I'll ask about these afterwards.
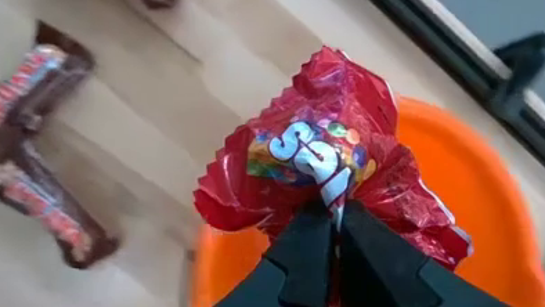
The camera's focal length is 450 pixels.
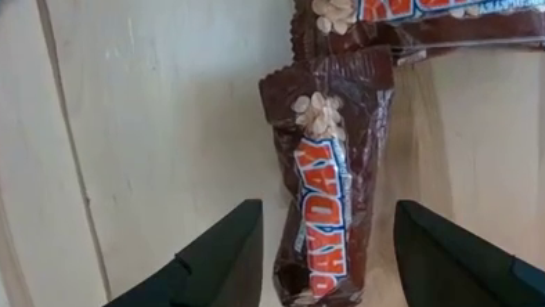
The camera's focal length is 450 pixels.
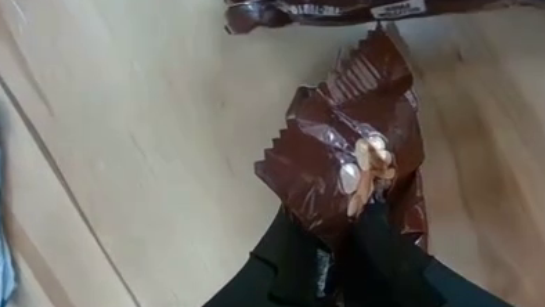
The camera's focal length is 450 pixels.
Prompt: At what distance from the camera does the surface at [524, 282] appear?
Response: 10.4 centimeters.

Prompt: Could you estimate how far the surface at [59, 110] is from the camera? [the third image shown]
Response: 14.5 centimeters.

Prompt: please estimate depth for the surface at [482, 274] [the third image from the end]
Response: 24.4 centimeters.

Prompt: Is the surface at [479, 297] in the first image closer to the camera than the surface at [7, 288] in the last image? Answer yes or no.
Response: Yes.

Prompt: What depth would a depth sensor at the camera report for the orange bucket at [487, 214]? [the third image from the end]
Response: 22.9 centimeters.

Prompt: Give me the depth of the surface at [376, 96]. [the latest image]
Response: 9.0 centimeters.

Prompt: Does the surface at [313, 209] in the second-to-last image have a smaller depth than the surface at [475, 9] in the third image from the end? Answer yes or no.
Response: Yes.

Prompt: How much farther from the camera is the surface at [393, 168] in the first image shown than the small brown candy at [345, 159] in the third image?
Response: 2.8 centimeters.

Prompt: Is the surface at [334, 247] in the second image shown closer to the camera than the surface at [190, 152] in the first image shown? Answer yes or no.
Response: Yes.

